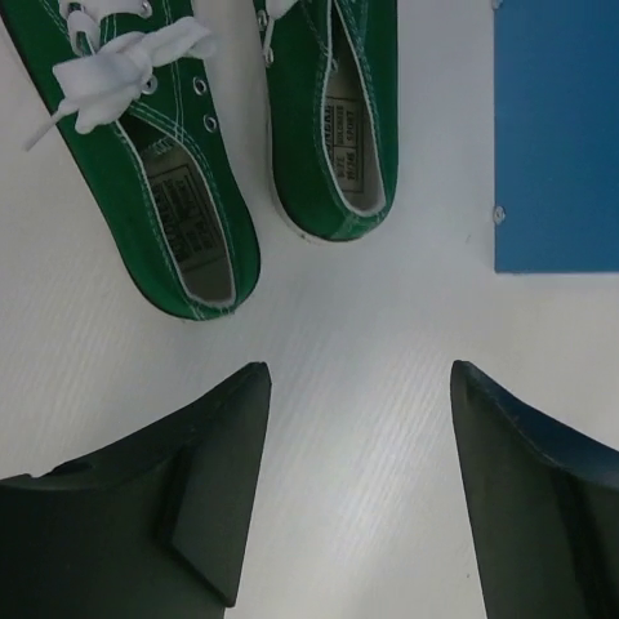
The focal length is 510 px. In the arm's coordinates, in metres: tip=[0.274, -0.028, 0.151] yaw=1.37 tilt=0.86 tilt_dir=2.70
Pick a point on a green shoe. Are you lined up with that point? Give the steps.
Green shoe: pixel (329, 50)
Going straight down, the gripper lands at: (293, 334)
Offset right in the image: about 0.007 m
Offset up in the image: about 0.128 m
Image right, in the arm's axes = (cos(yaw), sin(yaw)) = (cos(1.37), sin(1.37)) = (0.199, 0.980)
Image up, in the arm's axes = (-sin(yaw), cos(yaw)) = (-0.980, 0.199)
Move = offset right * image right + offset up * image up = 0.007 * (0.199, 0.980) + 0.128 * (-0.980, 0.199) = (-0.124, 0.032) m
Target = tip + move = (0.274, -0.028) + (-0.124, 0.032) = (0.150, 0.004) m
Length of the move = sqrt((-0.124)^2 + 0.032^2) = 0.128 m
Lined up (within 0.02 m)? 0.128 >= 0.02, so no
